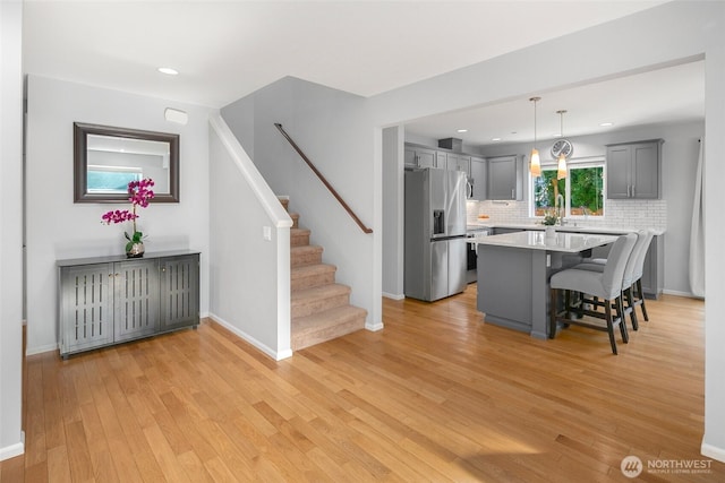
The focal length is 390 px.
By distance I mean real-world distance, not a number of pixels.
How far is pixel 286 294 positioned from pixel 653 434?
2588 mm

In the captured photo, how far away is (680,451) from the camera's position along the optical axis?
6.67 ft

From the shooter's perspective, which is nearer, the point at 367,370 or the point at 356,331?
the point at 367,370

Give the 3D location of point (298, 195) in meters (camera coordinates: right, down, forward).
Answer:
(-0.81, -0.59, 4.92)

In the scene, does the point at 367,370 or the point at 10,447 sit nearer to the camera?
the point at 10,447

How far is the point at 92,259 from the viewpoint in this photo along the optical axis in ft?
11.3

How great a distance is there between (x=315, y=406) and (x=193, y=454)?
0.75 meters

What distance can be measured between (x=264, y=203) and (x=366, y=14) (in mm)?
1669

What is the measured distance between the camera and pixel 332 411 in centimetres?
244

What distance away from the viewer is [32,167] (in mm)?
3303

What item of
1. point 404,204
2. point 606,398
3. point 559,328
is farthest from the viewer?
point 404,204

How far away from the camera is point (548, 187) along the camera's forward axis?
7.12 meters

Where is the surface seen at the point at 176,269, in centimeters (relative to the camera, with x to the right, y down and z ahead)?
(-180, 27, 376)

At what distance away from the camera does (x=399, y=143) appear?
17.5 feet

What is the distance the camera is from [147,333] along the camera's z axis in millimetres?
3613

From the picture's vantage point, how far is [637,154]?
576cm

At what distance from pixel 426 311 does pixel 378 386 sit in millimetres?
2095

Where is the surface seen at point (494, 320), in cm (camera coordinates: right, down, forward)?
(142, 85, 418)

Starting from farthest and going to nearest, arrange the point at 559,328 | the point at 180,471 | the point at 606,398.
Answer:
the point at 559,328
the point at 606,398
the point at 180,471

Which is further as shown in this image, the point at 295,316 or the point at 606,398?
the point at 295,316

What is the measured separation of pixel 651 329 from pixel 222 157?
476 centimetres

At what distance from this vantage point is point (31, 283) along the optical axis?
3.33 meters

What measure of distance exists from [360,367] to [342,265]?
1453 mm
